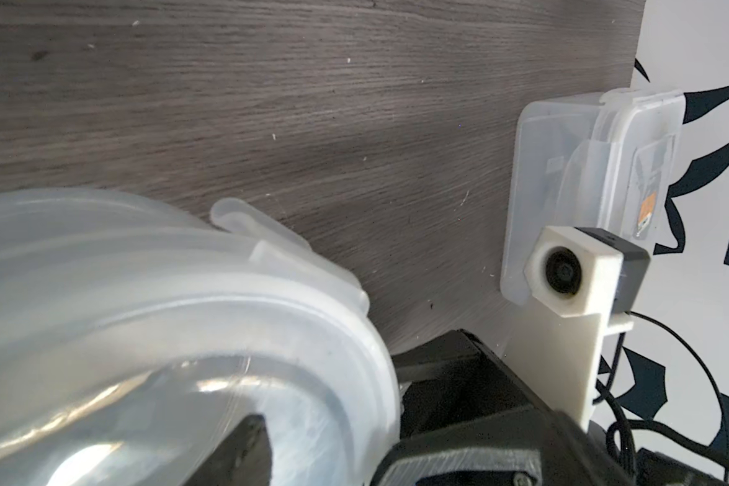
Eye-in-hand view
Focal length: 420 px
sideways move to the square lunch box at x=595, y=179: 5 inches to the right
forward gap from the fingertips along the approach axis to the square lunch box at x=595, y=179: 7 inches
